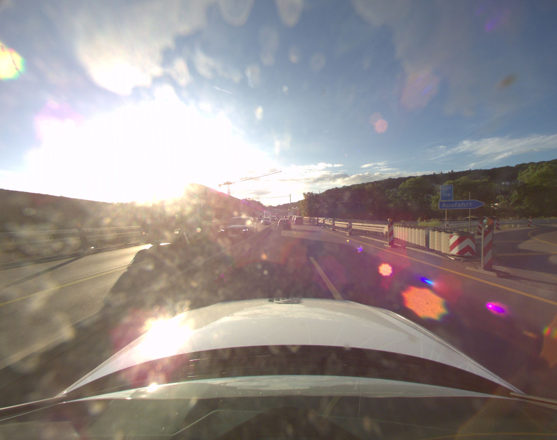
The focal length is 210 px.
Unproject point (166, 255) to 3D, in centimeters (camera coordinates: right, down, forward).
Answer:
(-505, 160, 909)

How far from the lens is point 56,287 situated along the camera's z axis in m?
4.84

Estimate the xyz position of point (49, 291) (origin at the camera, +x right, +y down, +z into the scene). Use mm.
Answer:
(-5176, 1586, 4640)

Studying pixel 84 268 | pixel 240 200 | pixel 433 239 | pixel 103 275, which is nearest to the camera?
pixel 103 275

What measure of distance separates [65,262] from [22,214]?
13.3 meters

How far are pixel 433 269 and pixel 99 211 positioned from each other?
29372 mm

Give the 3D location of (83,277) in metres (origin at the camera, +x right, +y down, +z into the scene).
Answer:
(-5.55, 1.61, 5.80)

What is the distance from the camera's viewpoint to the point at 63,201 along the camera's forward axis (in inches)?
782

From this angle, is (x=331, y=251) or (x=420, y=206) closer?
(x=331, y=251)

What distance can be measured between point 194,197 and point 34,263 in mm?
7268

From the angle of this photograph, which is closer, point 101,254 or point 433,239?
point 433,239

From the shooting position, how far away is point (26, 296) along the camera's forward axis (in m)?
4.24

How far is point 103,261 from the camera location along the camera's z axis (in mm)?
7951

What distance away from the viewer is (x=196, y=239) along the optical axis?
13.8m

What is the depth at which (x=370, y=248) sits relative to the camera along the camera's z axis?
10489 millimetres

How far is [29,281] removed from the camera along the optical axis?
209 inches

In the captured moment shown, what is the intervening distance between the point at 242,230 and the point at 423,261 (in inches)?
399

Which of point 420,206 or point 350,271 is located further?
point 420,206

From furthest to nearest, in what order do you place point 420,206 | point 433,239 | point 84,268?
point 420,206 > point 433,239 > point 84,268

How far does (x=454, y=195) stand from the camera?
12.2m

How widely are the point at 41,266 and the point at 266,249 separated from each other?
833cm

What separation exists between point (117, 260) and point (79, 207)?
19.1 metres

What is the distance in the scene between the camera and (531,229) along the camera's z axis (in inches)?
988
